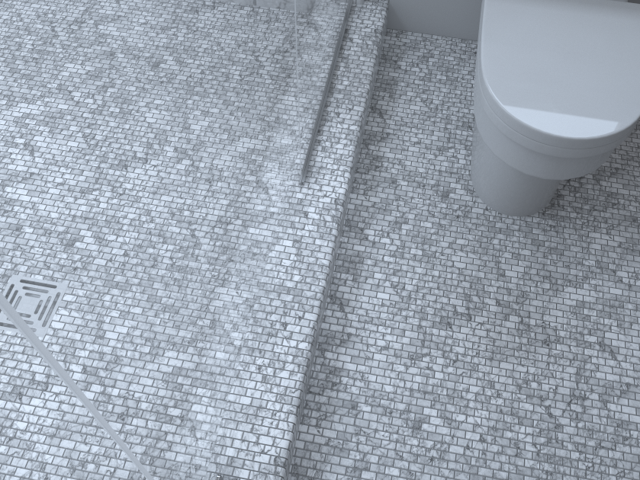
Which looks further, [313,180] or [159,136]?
[159,136]

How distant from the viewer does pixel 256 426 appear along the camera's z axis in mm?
1340

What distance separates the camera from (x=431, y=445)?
1.43 meters

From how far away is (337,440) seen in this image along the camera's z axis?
1.43 m

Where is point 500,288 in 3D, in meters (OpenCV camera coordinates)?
(0.44, 0.12, 1.63)

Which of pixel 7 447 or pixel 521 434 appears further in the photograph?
pixel 7 447

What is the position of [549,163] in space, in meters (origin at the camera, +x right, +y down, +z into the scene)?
(0.47, -0.16, 1.37)

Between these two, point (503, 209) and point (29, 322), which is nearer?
point (503, 209)

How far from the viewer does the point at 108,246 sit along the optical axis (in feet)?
6.43

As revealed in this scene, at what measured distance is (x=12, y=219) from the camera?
2188 mm

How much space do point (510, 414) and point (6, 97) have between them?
6.45 ft

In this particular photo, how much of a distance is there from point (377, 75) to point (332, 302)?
0.78 m

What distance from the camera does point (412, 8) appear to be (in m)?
2.07

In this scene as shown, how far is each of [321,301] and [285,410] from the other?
0.26 metres

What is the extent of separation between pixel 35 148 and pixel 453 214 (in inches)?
55.1

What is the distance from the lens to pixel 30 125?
7.54ft

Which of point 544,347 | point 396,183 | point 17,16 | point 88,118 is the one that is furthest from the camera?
point 17,16

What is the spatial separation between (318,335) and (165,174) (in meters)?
0.73

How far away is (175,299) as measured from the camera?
174cm

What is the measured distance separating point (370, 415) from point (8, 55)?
1887 millimetres

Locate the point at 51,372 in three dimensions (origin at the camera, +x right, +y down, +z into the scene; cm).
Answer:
(-76, 38, 193)

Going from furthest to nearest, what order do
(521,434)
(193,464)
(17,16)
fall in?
(17,16) > (193,464) > (521,434)

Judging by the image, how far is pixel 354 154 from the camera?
173cm
